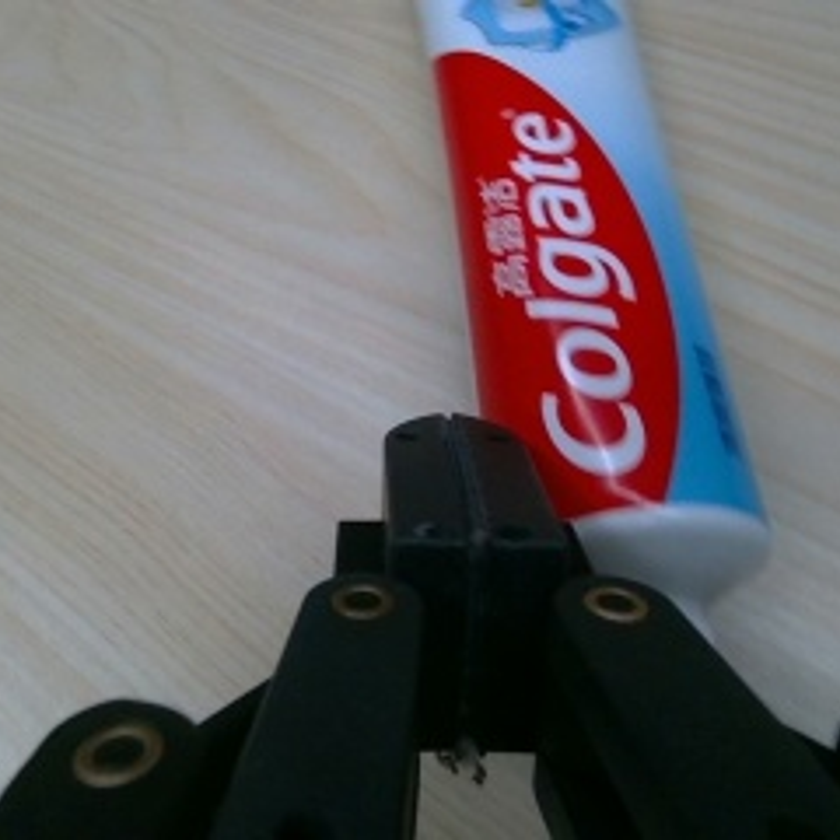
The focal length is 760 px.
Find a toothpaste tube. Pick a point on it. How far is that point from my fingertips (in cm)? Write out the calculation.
Where the fingertips would meet: at (430, 464), depth ≈ 11.2 cm
Toothpaste tube: at (600, 376), depth ≈ 11.4 cm
Ahead = object depth - fingertip depth = 11.4 - 11.2 = 0.2 cm
Right of the fingertips ≈ 2.6 cm
Down from the fingertips ≈ -1.3 cm
Straight-line distance = sqrt(ahead^2 + right^2 + down^2) = sqrt(0.2^2 + 2.6^2 + (-1.3)^2) = 2.9 cm
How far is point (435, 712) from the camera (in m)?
0.079
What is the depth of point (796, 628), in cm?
11.8
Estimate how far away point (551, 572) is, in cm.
7.5
